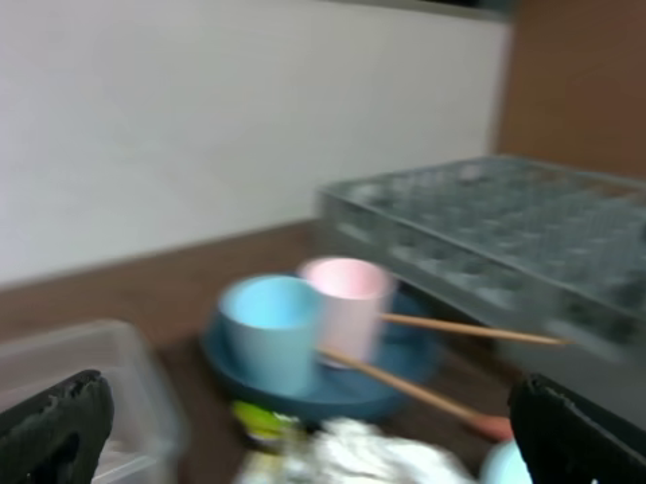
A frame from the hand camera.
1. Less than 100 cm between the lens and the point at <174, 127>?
yes
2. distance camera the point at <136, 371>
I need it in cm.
Roughly 26.5 cm.
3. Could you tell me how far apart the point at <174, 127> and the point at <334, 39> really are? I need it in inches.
It's about 12.0 in.
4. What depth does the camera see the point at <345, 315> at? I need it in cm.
The depth is 37.2 cm.
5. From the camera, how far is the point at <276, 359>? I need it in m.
Somewhere near 0.331 m.
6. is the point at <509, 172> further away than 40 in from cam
no
